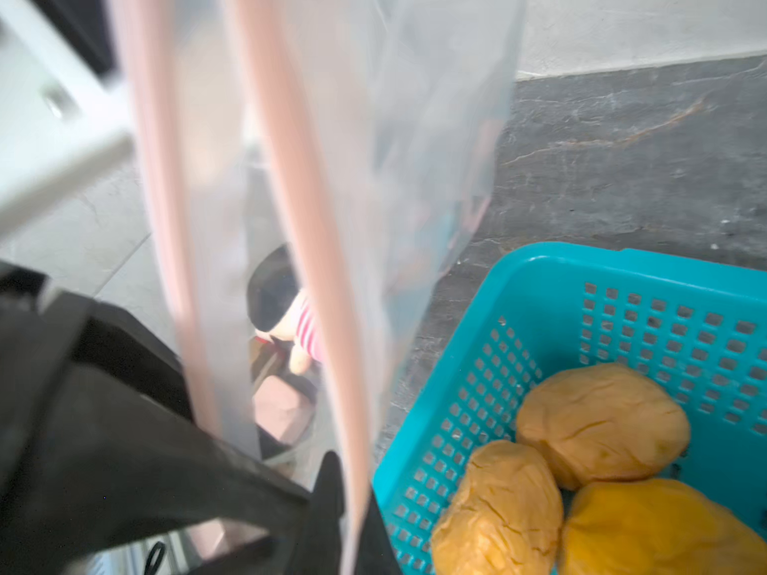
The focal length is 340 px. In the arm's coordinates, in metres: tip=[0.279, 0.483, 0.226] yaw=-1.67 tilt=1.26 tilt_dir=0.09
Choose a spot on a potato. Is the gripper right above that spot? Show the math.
Potato: pixel (497, 528)
Going straight down, the gripper lands at: (473, 536)
Error right in the picture ≈ 0.013 m
Error up in the picture ≈ 0.002 m
Picture right, in the arm's axes = (cos(yaw), sin(yaw)) = (cos(-1.67), sin(-1.67)) = (-0.099, -0.995)
Picture up, in the arm's axes = (-sin(yaw), cos(yaw)) = (0.995, -0.099)
Move = error right × picture right + error up × picture up = 0.013 × (-0.099, -0.995) + 0.002 × (0.995, -0.099) = (0.001, -0.013) m
Goal = tip + move = (0.279, 0.483) + (0.001, -0.013) = (0.280, 0.470) m
Length of the move = √(0.001² + (-0.013)²) = 0.013 m
Lined up (within 0.02 m)? 0.013 < 0.02, so yes
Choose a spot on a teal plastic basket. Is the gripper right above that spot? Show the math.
Teal plastic basket: pixel (733, 334)
Going straight down, the gripper lands at: (473, 536)
Error right in the picture ≈ 0.144 m
Error up in the picture ≈ 0.066 m
Picture right, in the arm's axes = (cos(yaw), sin(yaw)) = (cos(-1.67), sin(-1.67)) = (-0.099, -0.995)
Picture up, in the arm's axes = (-sin(yaw), cos(yaw)) = (0.995, -0.099)
Move = error right × picture right + error up × picture up = 0.144 × (-0.099, -0.995) + 0.066 × (0.995, -0.099) = (0.051, -0.150) m
Goal = tip + move = (0.279, 0.483) + (0.051, -0.150) = (0.330, 0.333) m
Length of the move = √(0.051² + (-0.150)²) = 0.158 m
Lined up (within 0.02 m)? 0.158 ≥ 0.02, so no
